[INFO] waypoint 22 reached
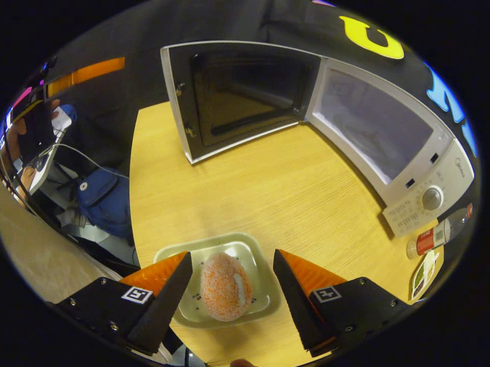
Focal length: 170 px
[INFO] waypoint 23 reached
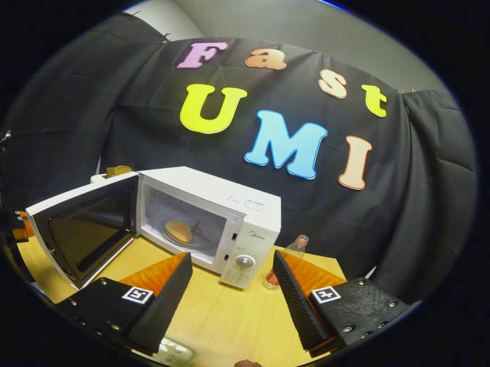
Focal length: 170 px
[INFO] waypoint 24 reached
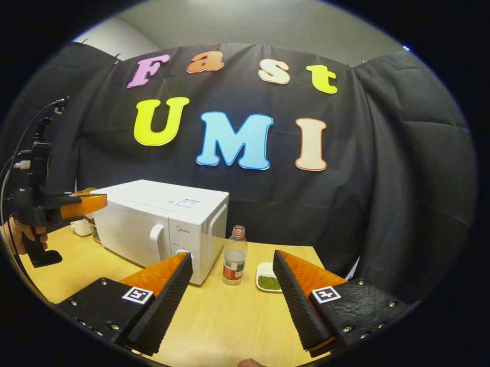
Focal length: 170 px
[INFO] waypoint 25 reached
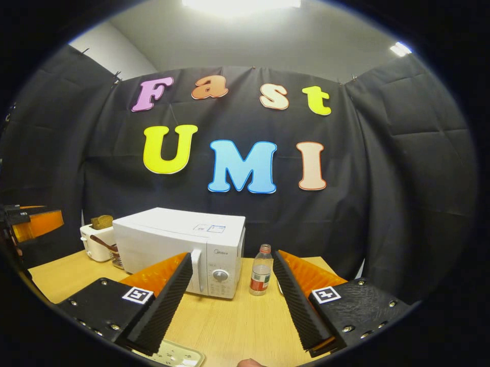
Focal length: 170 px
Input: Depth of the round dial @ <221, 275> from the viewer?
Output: About 0.357 metres
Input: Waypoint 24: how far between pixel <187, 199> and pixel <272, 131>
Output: About 0.513 metres
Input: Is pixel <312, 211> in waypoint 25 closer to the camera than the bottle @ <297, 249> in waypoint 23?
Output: No
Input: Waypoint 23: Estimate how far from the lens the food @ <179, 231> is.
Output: About 0.449 metres
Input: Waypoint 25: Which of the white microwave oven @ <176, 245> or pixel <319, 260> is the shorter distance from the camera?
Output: The white microwave oven @ <176, 245>
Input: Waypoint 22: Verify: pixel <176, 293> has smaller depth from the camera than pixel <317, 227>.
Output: Yes
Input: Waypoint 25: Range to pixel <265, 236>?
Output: About 0.789 metres
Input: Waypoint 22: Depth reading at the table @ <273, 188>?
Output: About 0.271 metres
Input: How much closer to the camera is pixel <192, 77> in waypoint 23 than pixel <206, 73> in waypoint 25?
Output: 0.136 metres
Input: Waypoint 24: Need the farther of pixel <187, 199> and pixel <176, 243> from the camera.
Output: Pixel <187, 199>
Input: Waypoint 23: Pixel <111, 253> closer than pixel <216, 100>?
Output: Yes
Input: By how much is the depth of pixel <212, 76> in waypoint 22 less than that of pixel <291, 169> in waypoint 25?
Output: 0.627 metres
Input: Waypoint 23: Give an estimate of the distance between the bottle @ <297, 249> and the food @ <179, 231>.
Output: About 0.346 metres
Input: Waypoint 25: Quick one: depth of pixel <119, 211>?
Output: About 0.776 metres
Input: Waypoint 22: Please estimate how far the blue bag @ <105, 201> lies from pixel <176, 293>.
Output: About 0.701 metres
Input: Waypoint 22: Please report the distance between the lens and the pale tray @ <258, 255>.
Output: About 0.192 metres
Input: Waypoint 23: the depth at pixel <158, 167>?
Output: About 0.804 metres
